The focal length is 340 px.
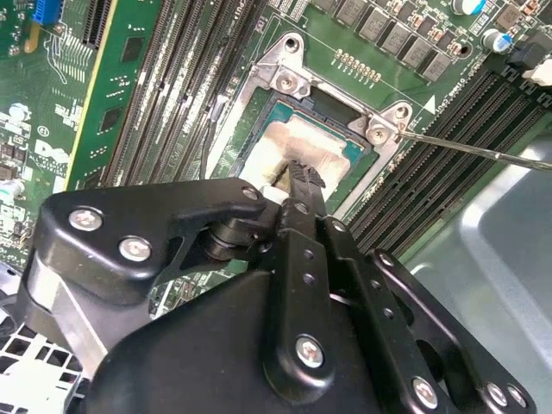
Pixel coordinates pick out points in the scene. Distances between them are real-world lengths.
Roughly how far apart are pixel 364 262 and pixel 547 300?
0.082m

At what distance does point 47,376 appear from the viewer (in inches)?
8.98

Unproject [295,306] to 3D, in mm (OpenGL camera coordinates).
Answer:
(4, -21, -71)

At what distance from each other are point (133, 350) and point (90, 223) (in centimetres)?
2.8

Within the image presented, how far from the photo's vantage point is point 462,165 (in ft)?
0.533

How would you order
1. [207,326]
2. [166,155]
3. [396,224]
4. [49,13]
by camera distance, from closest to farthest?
[207,326]
[49,13]
[166,155]
[396,224]

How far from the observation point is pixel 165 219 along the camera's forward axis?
8.1 cm

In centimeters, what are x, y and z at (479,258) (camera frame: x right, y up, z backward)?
(9.8, -2.5, -16.1)

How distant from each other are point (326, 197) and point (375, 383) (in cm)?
10.6

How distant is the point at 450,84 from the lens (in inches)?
5.64

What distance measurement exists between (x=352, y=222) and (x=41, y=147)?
0.520 feet

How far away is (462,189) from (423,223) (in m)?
0.026

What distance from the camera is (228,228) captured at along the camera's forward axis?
105 mm

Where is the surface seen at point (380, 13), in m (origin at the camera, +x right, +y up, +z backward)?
(0.039, 0.071, -0.125)

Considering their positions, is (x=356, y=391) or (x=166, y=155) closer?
(x=356, y=391)

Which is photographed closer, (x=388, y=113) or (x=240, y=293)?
(x=240, y=293)

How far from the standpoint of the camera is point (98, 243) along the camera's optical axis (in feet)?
0.215

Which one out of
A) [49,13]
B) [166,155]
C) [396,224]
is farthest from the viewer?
[396,224]

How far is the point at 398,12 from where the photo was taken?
12.7cm

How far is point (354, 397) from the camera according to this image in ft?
0.212

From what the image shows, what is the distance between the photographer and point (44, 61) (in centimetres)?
14.0

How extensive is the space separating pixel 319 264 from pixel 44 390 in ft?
0.767

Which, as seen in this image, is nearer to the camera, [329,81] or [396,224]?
[329,81]
